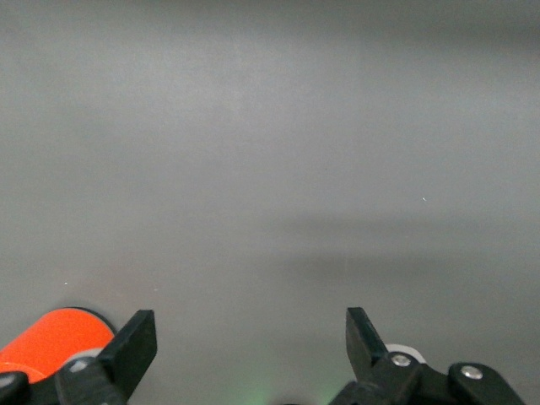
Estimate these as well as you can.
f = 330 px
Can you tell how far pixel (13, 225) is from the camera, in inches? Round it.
25in
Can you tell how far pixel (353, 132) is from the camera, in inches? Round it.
23in
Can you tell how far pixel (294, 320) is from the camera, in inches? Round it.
26in
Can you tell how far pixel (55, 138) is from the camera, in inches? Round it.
24in
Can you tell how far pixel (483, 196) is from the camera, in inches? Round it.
24in
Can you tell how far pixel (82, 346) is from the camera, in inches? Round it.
24in
